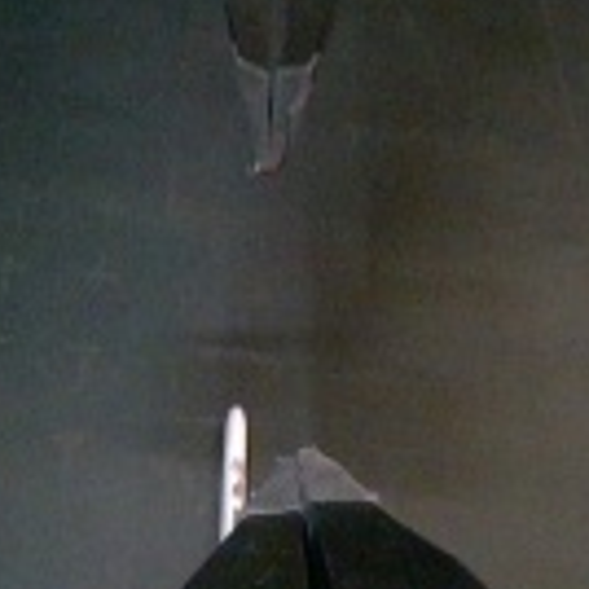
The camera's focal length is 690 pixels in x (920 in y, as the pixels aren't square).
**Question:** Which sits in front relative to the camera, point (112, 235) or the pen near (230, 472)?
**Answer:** The pen near (230, 472)

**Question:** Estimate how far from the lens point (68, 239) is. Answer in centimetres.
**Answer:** 40.0cm

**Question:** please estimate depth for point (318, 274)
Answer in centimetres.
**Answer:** 40.6cm

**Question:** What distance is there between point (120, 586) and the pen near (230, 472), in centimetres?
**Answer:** 6.5cm

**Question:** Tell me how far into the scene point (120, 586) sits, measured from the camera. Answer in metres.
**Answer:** 0.308m

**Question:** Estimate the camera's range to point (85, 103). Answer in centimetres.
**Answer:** 45.5cm

